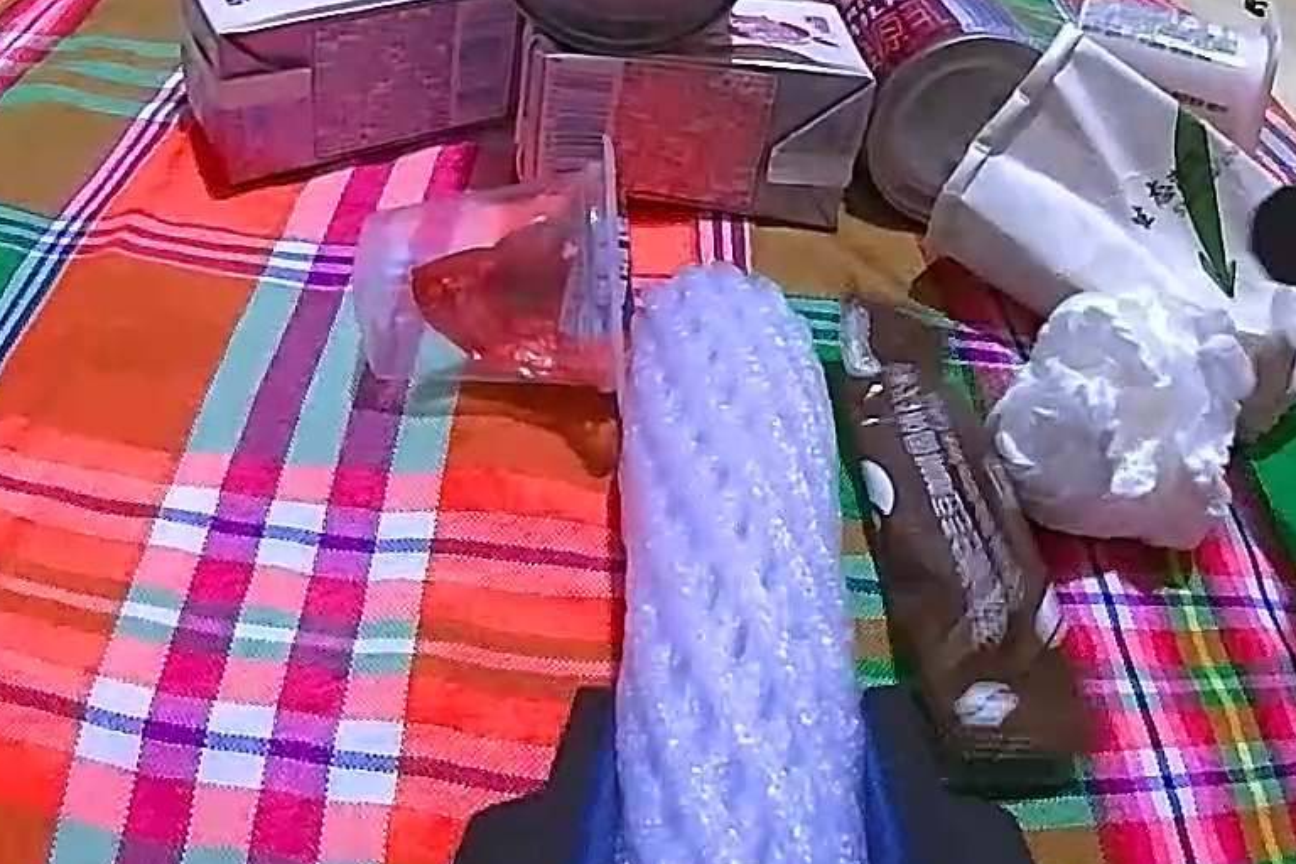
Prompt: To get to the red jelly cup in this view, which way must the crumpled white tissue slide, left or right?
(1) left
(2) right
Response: 1

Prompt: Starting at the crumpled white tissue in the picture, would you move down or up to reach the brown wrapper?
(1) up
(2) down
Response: 2

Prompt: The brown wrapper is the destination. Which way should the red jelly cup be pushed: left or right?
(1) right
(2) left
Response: 1

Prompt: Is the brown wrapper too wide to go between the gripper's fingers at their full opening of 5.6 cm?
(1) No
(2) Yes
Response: 1

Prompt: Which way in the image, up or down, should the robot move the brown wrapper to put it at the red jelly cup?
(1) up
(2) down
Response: 1

